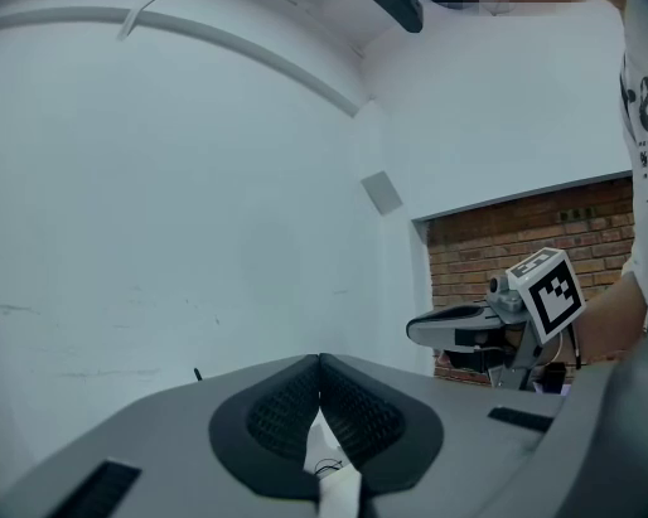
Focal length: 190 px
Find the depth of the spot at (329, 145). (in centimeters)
The spot at (329, 145) sits about 89.7 cm away.
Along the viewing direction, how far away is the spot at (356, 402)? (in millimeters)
Roughly 73 mm.
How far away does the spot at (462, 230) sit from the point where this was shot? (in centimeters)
Around 96.0 cm.
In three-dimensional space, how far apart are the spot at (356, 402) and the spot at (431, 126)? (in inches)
roughly 53.3 in
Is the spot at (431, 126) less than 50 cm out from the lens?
No
